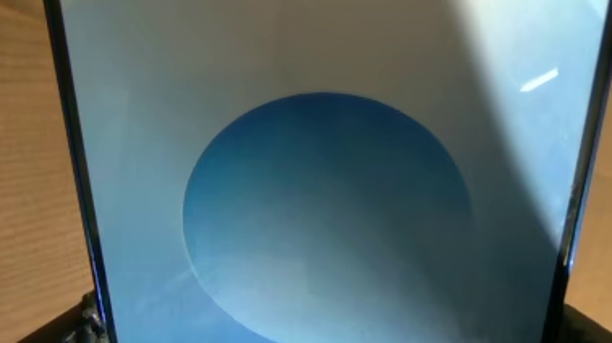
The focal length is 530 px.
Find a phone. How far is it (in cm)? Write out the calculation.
Location: (334, 29)
Edge pixels: (71, 150), (591, 155)
Apparent size = sqrt((591 - 71)^2 + (155 - 150)^2) = 520 px
Physical size ≈ 7.6 cm
Distance from the camera = focal length * physical size / apparent size = 530 * 7.6 / 520 = 7.7 cm
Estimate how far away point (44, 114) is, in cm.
23.4
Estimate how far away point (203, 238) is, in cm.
8.2
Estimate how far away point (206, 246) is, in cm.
8.3
